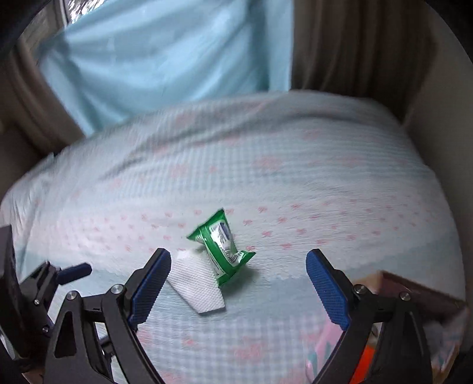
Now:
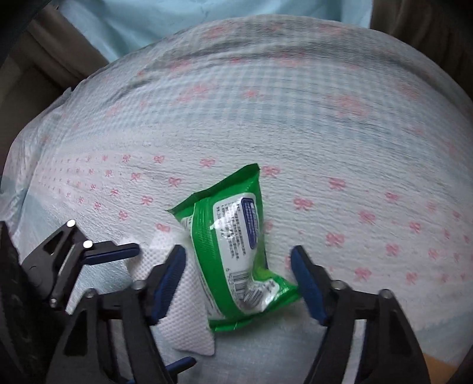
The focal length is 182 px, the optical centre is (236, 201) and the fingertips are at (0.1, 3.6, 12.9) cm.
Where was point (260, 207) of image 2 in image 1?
[228, 226]
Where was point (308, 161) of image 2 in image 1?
[247, 202]
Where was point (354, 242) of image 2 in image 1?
[277, 233]
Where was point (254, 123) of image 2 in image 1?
[217, 188]
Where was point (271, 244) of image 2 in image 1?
[237, 242]
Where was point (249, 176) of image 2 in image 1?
[220, 214]
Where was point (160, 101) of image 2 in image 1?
[155, 178]
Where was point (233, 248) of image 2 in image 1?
[221, 240]
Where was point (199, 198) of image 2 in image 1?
[201, 227]
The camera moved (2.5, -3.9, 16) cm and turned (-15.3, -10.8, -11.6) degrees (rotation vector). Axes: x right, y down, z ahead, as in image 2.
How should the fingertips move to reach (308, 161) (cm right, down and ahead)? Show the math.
Same point in image 1: (247, 202)
Lens distortion: too large to triangulate
Depth by eye ≈ 14.6 cm
Right of the camera ≈ 6.2 cm
Down from the camera ≈ -3.5 cm
Offset = (right, down, depth) - fingertips = (6.2, -3.5, 14.6) - (0.1, 3.6, 12.9) = (6.1, -7.1, 1.7) cm
Between the fingers? no
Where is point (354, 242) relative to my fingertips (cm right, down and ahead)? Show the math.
Same point in image 1: (277, 233)
Lens distortion: too large to triangulate
Depth by eye ≈ 11.7 cm
Right of the camera ≈ 9.2 cm
Down from the camera ≈ 3.2 cm
Offset = (right, down, depth) - fingertips = (9.2, 3.2, 11.7) - (0.1, 3.6, 12.9) = (9.1, -0.4, -1.2) cm
Between the fingers? no
